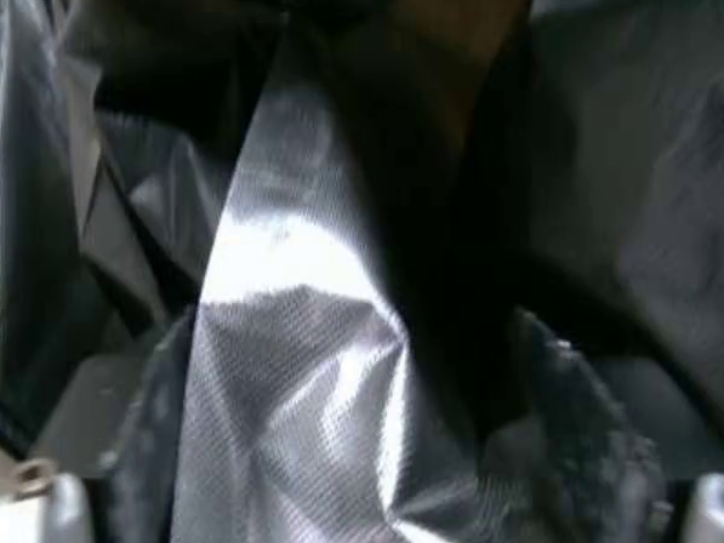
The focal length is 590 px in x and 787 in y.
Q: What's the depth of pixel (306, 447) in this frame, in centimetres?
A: I'd say 10.7 centimetres.
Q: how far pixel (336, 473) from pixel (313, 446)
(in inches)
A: The distance is about 0.2 inches.
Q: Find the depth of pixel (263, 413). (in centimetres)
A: About 10.9 centimetres from the camera.
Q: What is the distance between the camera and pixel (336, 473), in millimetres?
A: Around 106 millimetres.
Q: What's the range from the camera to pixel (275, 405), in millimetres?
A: Pixel (275, 405) sits about 110 millimetres away.
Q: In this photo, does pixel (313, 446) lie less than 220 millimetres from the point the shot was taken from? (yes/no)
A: Yes.
